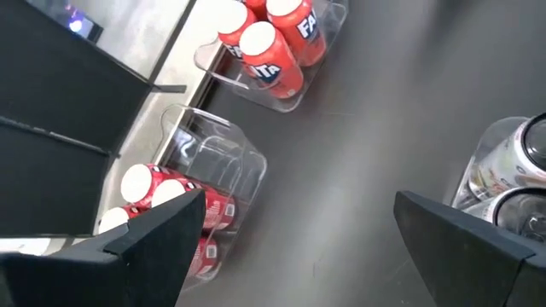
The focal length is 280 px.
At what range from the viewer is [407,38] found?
0.44 meters

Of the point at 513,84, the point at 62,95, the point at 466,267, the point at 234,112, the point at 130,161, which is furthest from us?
the point at 130,161

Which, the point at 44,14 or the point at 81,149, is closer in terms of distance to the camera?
the point at 44,14

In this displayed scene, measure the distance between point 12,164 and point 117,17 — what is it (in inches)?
61.39

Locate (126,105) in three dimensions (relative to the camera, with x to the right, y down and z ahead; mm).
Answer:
(-971, -331, 1790)

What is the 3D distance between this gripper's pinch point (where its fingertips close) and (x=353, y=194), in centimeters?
31.5

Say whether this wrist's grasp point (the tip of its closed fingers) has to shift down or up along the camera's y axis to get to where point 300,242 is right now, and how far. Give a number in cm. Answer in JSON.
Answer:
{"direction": "down", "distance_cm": 11.1}

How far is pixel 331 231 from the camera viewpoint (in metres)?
0.40

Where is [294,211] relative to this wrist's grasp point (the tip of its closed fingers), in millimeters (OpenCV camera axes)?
(20, 68, 321)

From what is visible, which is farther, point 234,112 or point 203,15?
point 203,15

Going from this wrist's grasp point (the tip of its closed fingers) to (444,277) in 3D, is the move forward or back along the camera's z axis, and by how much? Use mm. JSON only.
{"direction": "back", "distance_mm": 30}

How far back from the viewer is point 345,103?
448mm

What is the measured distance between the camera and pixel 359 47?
467 millimetres

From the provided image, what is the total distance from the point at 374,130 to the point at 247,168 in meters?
0.22

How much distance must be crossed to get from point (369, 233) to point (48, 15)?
178.2 cm

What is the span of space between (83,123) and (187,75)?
2.212ft

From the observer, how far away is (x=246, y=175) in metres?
0.48

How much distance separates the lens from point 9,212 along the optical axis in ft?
4.34

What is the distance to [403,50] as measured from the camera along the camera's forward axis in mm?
436

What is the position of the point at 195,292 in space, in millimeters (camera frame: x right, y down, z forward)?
(-133, 226, 456)

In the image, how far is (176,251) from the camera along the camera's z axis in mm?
82

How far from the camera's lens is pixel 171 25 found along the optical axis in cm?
200.6

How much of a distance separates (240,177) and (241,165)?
0.070ft

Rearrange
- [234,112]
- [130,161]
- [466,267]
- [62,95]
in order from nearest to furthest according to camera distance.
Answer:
[466,267]
[234,112]
[62,95]
[130,161]

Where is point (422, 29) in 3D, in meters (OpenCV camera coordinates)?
(0.233, -0.201, 0.434)

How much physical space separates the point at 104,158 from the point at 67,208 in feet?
1.22

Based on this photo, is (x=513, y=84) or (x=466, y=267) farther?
(x=513, y=84)
